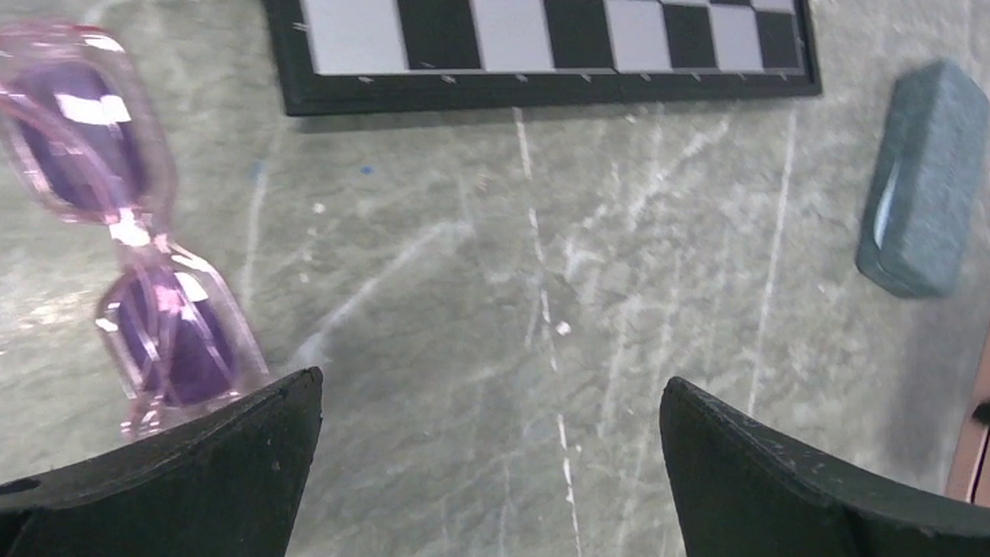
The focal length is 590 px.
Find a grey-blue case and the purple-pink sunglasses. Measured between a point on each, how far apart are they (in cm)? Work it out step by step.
Grey-blue case: at (923, 177), depth: about 38.2 cm
Purple-pink sunglasses: at (130, 218), depth: about 20.3 cm
Offset across the image: about 41.0 cm
Depth offset = 38.2 - 20.3 = 17.9 cm
Distance = sqrt(offset across the image^2 + depth offset^2) = sqrt(41.0^2 + 17.9^2) = 44.7 cm
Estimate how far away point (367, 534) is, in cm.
24.7
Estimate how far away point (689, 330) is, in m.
0.331
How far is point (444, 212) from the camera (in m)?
0.267
